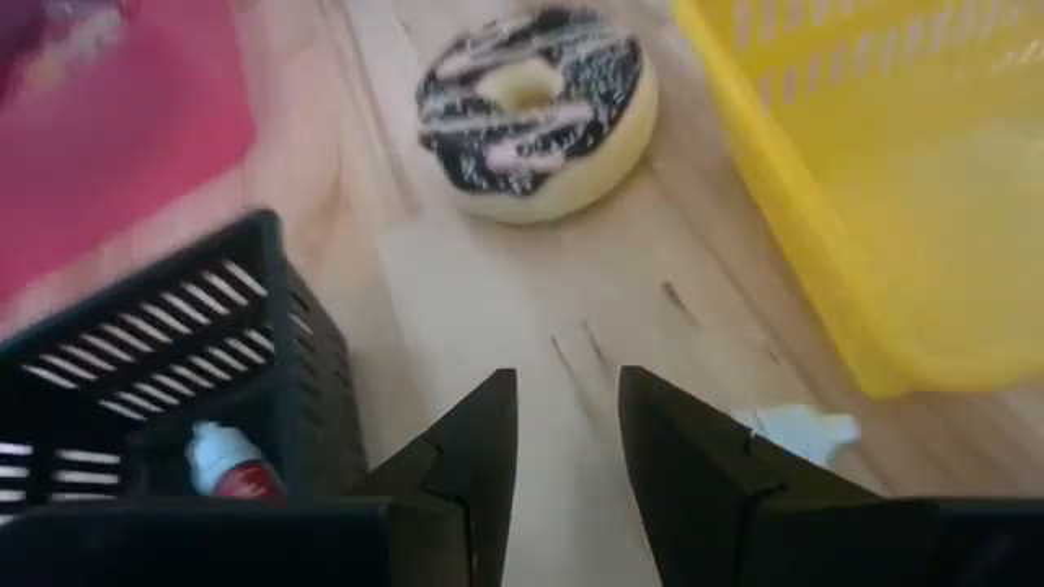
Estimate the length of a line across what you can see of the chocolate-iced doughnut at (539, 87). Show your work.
Real span ~ 7.3 cm
Opposite edges: (437, 158), (649, 65)
Span in the image = sqrt((649 - 437)**2 + (158 - 65)**2) = 232 px
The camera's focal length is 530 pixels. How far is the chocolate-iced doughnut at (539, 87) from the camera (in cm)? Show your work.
Depth = focal length * real span / span in the image = 530 * 7.3 / 232 = 16.7 cm
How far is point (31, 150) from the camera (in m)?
0.280
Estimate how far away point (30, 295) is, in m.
0.247
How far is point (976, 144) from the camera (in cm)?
14.6
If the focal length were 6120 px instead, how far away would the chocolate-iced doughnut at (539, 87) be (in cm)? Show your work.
Depth = focal length * real span / span in the image = 6120 * 7.3 / 232 = 192.6 cm
